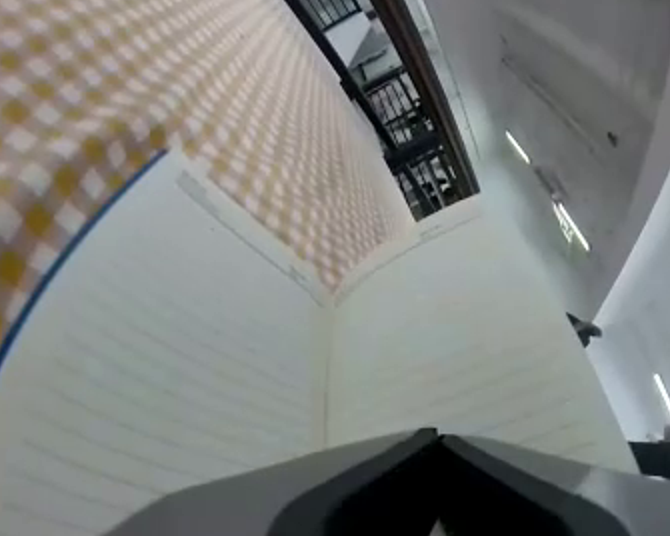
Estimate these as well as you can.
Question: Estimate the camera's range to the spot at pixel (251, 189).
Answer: It's 22.6 cm away.

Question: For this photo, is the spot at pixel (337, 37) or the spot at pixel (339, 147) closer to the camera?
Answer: It's the spot at pixel (339, 147).

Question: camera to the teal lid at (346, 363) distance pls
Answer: I don't see the teal lid anywhere in the frame.

